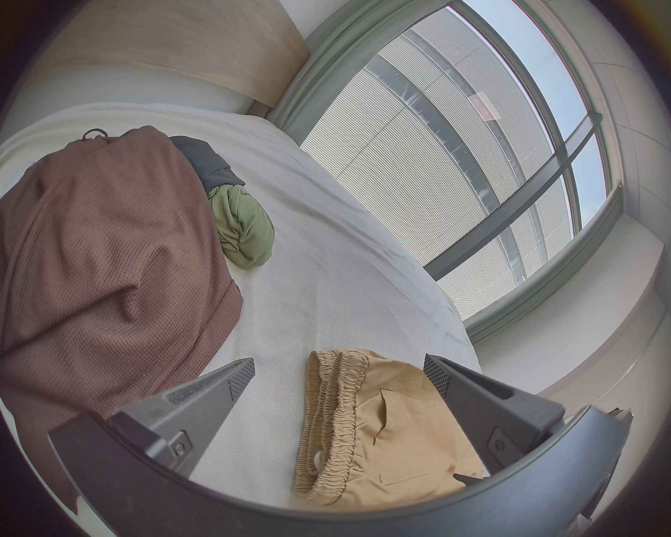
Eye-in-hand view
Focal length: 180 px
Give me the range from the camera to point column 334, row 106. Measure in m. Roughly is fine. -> That's 0.86 metres.
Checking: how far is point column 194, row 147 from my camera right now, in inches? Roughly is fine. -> About 7 inches.
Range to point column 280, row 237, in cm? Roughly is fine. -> Roughly 31 centimetres from the viewpoint.
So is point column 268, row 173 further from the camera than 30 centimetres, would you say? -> yes
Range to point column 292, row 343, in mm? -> 205 millimetres or so.
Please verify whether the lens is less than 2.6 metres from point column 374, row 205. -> yes
